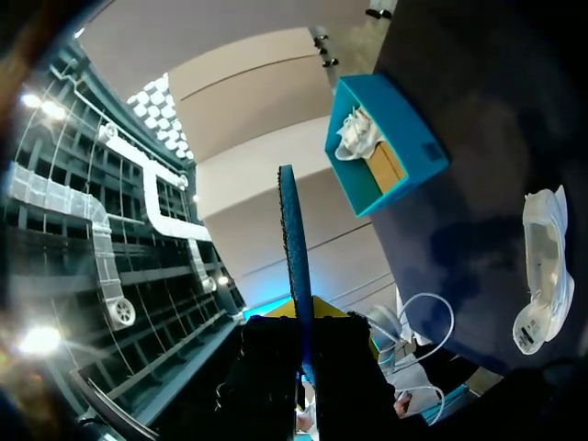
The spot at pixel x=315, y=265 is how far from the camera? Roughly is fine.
The depth is 76 in.
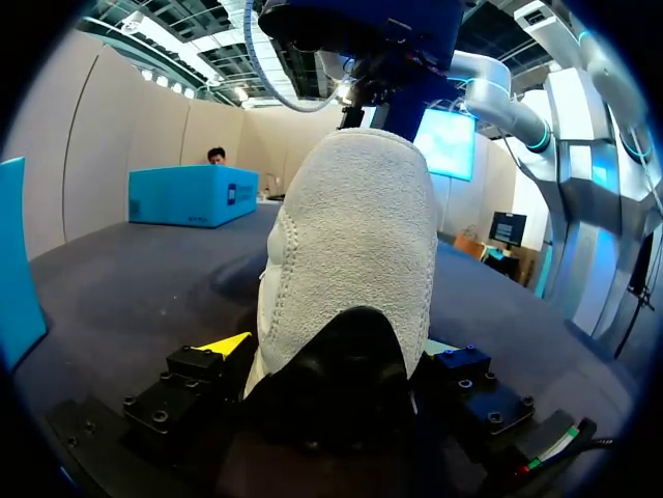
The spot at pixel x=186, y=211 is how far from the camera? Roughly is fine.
The depth is 17 in.
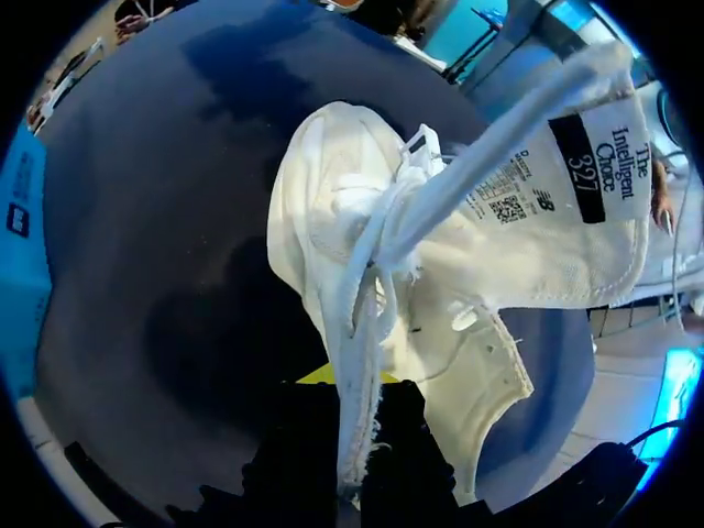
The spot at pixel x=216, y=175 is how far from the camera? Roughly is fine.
The depth is 7 in.
